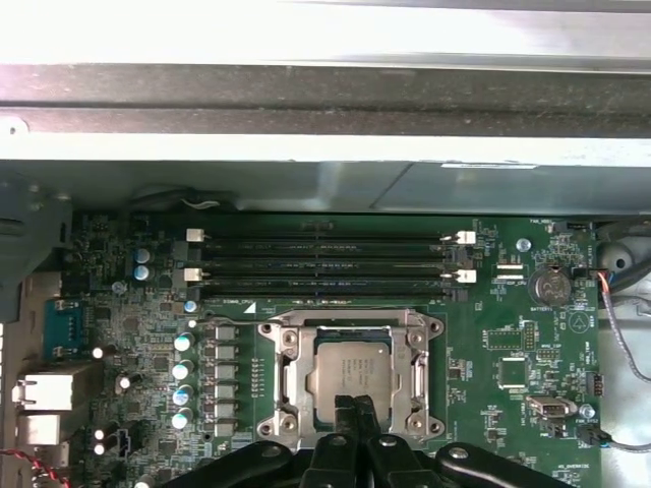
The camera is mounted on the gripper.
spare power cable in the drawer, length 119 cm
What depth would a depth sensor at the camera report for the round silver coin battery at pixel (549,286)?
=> 22.5 centimeters
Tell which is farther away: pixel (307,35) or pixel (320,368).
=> pixel (307,35)
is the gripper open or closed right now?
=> The gripper looks closed, with its black fingertips together.
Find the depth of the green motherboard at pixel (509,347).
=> 22.8 centimeters
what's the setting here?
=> It's the inside of a metal computer chassis.
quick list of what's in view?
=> A green circuit board, a processor in its socket, black memory slots, a coin battery, capacitors, cables, metal panels and a black gripper.
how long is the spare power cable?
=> 119 cm
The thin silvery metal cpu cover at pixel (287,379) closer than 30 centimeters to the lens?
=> yes
